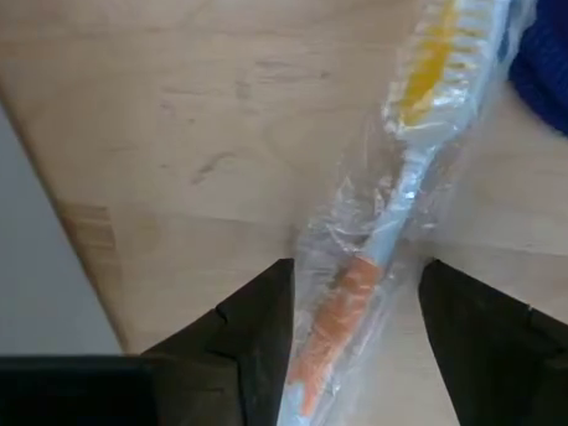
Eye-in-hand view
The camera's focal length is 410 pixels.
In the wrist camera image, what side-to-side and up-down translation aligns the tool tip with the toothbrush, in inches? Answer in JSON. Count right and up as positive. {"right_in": 0.5, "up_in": 1.8}
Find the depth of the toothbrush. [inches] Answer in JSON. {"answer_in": 3.3}
